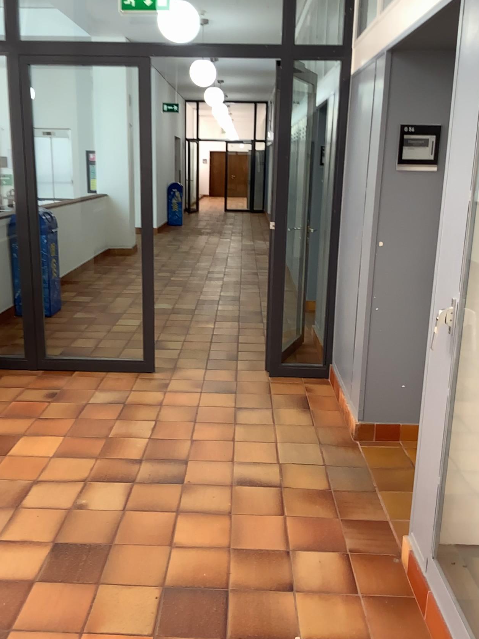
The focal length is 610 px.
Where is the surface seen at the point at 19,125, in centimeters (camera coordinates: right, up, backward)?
(-156, 138, -426)

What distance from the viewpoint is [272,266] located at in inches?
181

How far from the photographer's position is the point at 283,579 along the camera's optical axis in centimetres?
241

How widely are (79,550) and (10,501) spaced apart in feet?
1.82

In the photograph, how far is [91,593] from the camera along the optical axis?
2287mm

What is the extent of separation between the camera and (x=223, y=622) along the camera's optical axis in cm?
218

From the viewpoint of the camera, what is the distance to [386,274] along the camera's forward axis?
136 inches

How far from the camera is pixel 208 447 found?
3.50 metres

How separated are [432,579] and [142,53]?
357cm

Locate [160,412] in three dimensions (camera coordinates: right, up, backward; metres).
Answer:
(-0.51, -0.60, -3.95)

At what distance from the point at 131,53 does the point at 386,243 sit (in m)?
2.19

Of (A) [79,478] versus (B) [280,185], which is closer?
(A) [79,478]

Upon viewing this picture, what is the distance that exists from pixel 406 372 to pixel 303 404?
814 mm

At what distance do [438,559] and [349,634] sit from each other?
48cm

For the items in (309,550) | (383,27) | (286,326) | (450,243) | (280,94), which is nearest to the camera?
(450,243)

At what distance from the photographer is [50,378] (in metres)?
4.46

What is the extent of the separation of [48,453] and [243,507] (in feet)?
3.85

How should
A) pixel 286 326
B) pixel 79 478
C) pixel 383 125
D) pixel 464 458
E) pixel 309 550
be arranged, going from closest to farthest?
pixel 464 458 → pixel 309 550 → pixel 79 478 → pixel 383 125 → pixel 286 326

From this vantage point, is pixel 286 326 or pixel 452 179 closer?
pixel 452 179

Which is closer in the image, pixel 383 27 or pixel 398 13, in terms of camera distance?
pixel 398 13

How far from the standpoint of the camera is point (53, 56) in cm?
410

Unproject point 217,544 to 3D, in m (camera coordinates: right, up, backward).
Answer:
(-0.09, -0.95, -2.60)

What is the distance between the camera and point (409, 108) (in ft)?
10.5
